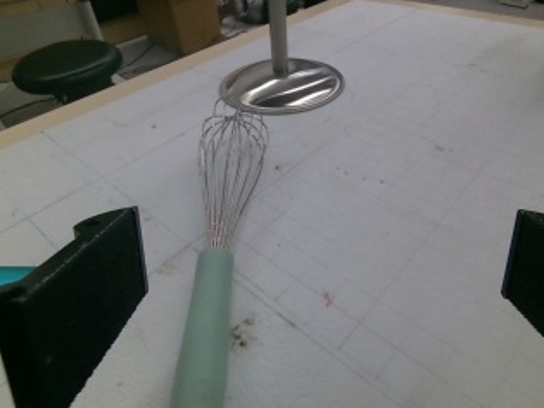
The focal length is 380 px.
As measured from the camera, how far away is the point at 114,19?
2170mm

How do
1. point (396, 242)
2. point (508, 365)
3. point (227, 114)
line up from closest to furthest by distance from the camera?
point (508, 365) < point (396, 242) < point (227, 114)

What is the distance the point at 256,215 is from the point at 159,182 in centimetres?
9.7

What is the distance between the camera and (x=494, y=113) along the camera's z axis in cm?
37.0

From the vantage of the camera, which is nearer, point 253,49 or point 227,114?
point 227,114

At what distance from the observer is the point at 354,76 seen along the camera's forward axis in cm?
45.3

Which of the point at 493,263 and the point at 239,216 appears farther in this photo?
the point at 239,216

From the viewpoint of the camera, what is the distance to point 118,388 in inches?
7.76

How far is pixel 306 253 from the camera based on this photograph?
0.255 meters

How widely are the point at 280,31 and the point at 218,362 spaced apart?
0.347m

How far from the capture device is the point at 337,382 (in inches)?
7.47

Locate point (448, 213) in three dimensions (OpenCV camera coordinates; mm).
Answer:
(130, 7, 271)

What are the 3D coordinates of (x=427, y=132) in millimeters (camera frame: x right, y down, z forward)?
(149, -69, 353)

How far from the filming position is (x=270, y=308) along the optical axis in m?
0.225

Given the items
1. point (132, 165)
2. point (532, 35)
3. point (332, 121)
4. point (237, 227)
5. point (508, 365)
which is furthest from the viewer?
point (532, 35)

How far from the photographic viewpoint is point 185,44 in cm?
203.8

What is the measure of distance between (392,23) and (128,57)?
1902 millimetres

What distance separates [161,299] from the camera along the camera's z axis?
0.774ft

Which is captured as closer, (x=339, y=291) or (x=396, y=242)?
(x=339, y=291)

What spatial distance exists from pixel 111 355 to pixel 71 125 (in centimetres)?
29.4

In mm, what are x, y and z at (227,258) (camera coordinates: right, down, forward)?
(-27, 32, 226)

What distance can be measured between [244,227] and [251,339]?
9.0 centimetres

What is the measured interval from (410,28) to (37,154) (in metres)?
0.531
